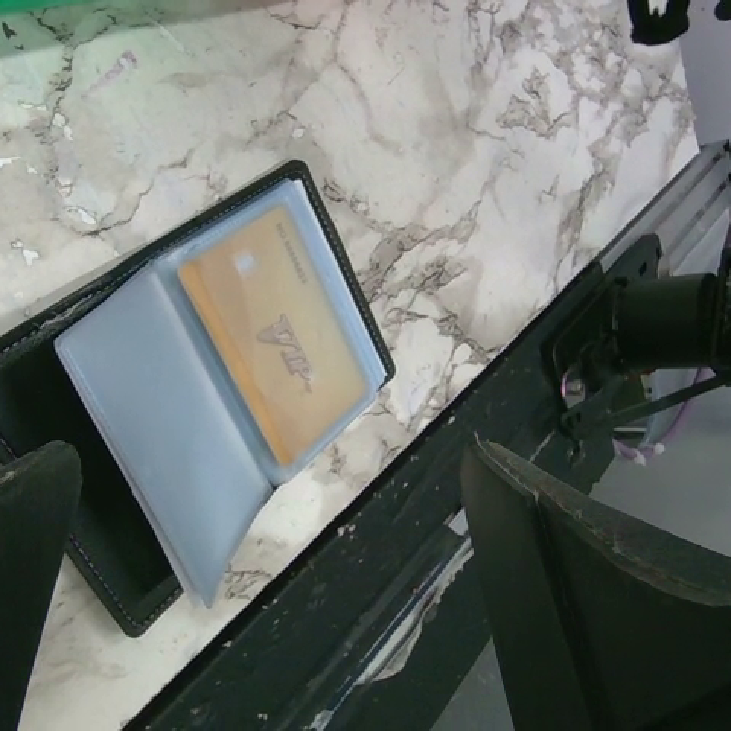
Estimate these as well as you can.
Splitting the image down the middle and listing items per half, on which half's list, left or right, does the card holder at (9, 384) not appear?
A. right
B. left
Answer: A
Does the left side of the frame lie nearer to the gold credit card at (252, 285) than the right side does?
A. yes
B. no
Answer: A
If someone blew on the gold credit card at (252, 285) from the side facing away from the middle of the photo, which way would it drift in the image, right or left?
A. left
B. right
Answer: B
